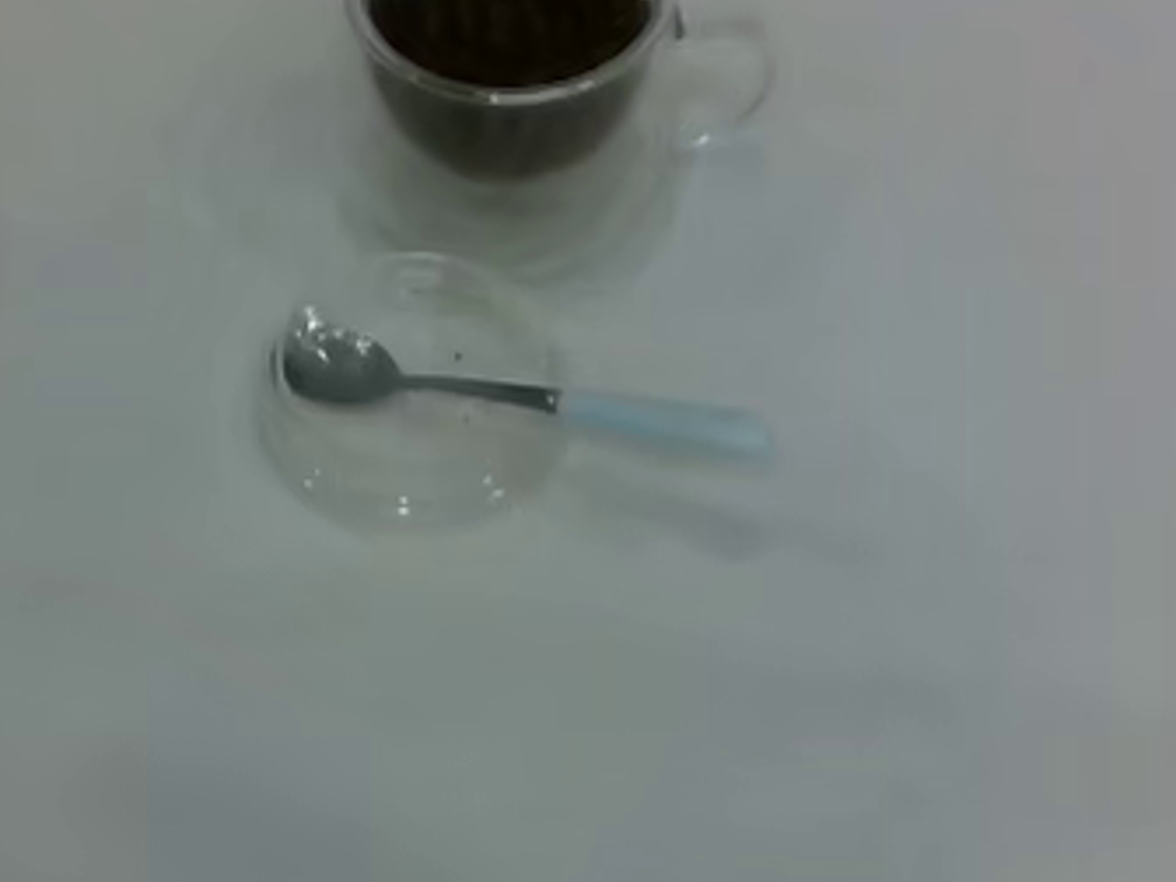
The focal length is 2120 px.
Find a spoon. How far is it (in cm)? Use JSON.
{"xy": [337, 365], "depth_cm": 59.2}
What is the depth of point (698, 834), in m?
0.516
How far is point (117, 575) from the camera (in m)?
0.559
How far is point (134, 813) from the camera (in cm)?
52.3
